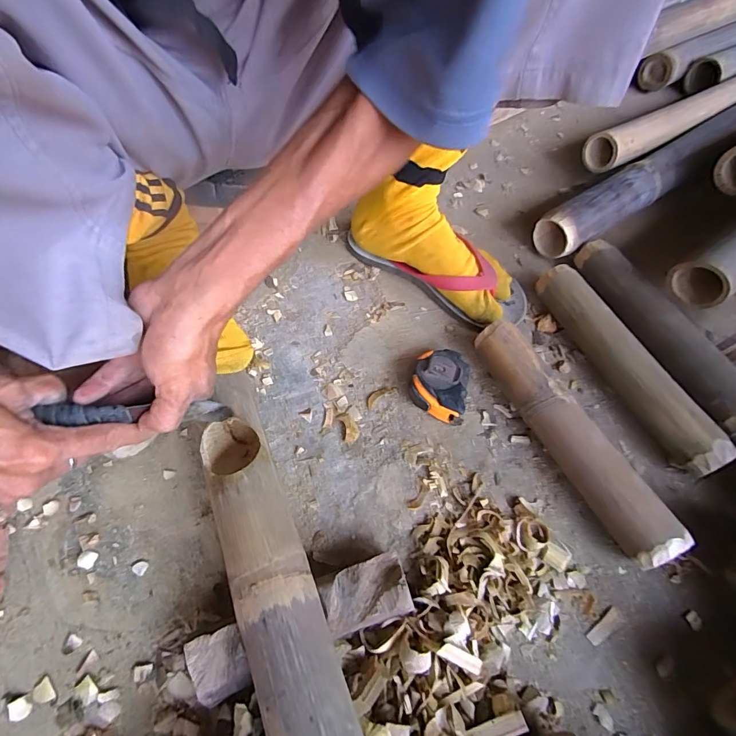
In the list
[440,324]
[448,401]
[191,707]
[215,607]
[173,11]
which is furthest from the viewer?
[440,324]

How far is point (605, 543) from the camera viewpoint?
379 mm

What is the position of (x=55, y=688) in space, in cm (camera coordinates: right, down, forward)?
(-23.1, 23.8, 31.6)

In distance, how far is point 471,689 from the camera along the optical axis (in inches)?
11.90

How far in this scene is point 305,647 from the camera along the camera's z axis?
271 mm

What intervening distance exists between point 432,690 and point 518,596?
0.100 metres

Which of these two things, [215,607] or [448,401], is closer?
[215,607]

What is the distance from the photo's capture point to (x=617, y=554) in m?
0.372

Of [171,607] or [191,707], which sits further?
[171,607]

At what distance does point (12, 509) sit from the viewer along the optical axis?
1.226ft

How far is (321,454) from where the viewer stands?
0.419 metres

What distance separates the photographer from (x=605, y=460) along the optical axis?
0.367m

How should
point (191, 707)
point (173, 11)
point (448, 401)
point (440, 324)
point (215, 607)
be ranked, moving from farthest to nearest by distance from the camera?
1. point (440, 324)
2. point (448, 401)
3. point (215, 607)
4. point (191, 707)
5. point (173, 11)

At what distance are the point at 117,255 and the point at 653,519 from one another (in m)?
0.449

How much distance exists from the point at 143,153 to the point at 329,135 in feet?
0.467

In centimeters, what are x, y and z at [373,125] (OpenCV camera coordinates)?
(0.3, -14.7, 25.8)

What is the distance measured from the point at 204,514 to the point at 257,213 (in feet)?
0.880

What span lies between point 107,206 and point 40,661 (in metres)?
0.342

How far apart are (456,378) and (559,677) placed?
0.834ft

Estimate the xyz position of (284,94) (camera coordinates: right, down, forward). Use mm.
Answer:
(-72, -234, 365)

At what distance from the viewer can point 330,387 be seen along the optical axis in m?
0.454

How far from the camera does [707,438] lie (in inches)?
14.88
